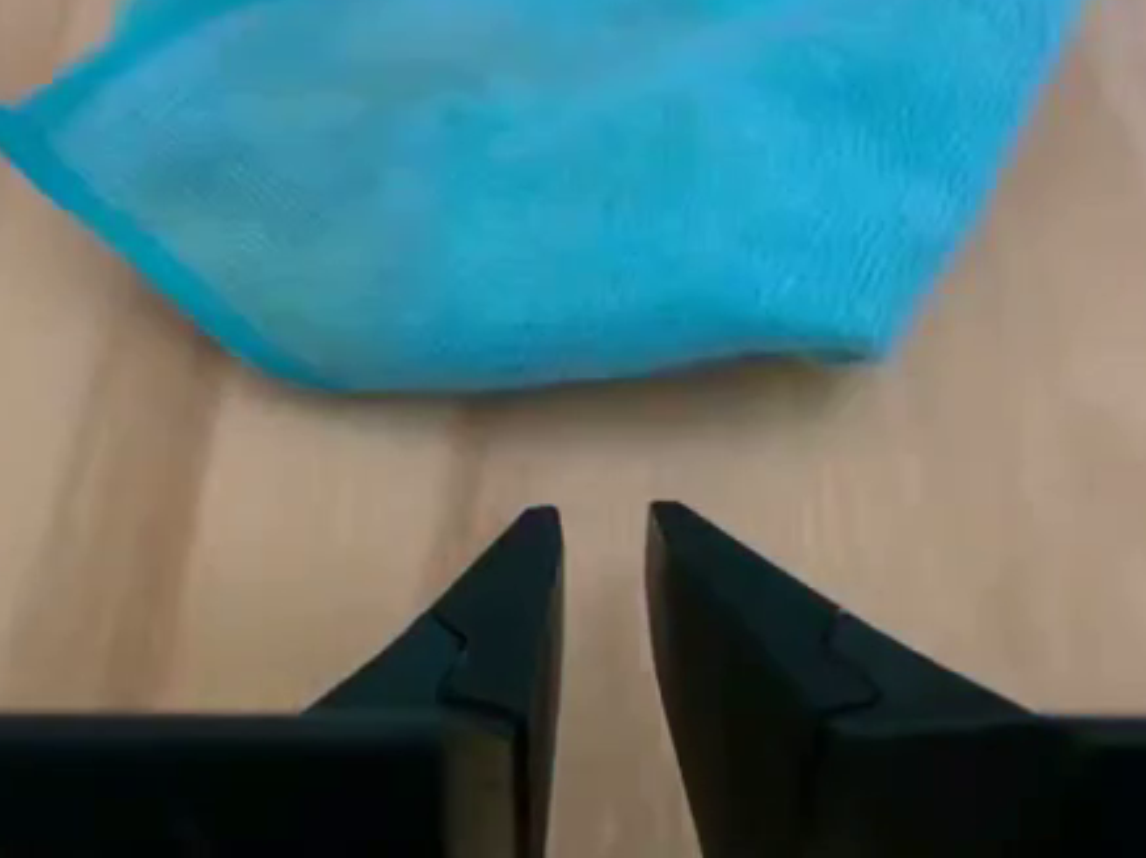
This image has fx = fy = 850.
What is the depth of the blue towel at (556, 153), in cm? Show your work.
Real size ~ 16.1 cm
Opposite edges: (6, 153), (1005, 153)
Apparent size = 1005 - 6 = 999 px
Distance = focal length * real size / apparent size = 850 * 16.1 / 999 = 13.7 cm
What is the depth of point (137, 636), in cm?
12.4
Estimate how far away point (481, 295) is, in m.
0.128
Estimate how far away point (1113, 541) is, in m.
0.133
